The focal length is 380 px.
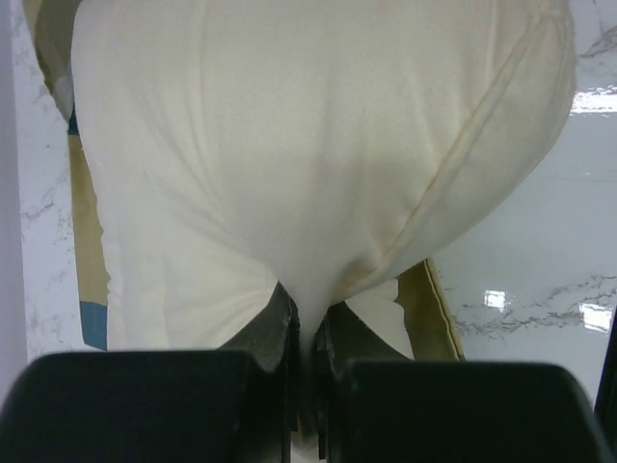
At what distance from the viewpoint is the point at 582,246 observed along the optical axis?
205 millimetres

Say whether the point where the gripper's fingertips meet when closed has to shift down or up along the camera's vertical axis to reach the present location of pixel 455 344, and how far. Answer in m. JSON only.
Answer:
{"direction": "down", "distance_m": 0.052}

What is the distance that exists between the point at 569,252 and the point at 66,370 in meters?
0.240

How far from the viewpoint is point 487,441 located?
1.17 inches

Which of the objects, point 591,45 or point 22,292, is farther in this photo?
point 22,292

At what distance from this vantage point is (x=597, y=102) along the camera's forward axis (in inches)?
7.69

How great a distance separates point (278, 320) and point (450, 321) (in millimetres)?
179

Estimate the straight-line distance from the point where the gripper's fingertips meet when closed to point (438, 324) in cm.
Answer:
13.0

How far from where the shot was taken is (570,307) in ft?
0.691

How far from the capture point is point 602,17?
191mm

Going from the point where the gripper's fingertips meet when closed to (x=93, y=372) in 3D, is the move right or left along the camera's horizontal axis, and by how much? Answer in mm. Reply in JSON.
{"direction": "left", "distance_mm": 18}

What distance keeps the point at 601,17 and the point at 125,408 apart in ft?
0.853

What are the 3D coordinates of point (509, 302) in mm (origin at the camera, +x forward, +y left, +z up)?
(227, -118, -42)

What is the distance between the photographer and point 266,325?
0.092 meters

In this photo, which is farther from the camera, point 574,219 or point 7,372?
point 7,372

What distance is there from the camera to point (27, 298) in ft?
1.890

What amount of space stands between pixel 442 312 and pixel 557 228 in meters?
0.083

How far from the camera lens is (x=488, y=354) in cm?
23.6

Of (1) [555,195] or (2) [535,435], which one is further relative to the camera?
(1) [555,195]

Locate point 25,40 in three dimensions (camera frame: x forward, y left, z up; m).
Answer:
(0.499, 0.385, 0.257)

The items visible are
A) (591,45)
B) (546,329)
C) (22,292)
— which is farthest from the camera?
(22,292)

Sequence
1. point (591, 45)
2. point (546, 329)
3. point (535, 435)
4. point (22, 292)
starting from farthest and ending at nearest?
point (22, 292) > point (546, 329) > point (591, 45) > point (535, 435)

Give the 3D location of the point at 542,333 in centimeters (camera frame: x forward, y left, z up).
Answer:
(21.9, -13.4, -5.8)

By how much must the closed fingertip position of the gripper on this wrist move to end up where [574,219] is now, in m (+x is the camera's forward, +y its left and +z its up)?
(0.057, -0.145, 0.026)

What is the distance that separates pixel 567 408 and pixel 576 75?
0.225 m

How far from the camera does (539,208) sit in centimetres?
21.4
